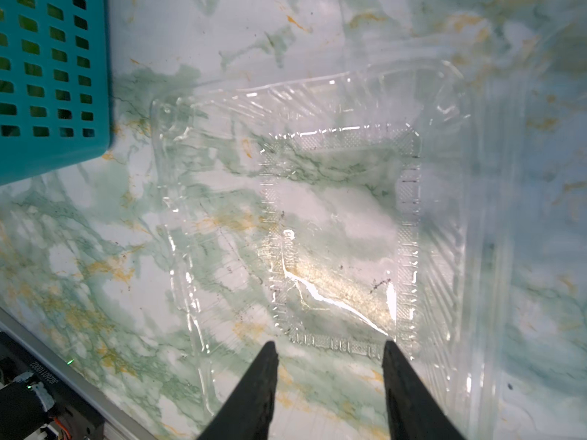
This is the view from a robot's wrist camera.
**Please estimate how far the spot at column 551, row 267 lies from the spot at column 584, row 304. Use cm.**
The distance is about 2.3 cm.

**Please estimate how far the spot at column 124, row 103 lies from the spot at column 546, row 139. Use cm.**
The distance is about 26.2 cm.

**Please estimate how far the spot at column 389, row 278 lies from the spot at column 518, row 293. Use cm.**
The distance is about 6.4 cm.

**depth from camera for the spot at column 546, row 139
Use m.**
Around 0.099 m.

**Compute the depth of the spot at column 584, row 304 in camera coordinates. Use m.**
0.105 m from the camera.

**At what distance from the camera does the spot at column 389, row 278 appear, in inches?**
Around 5.5 in.

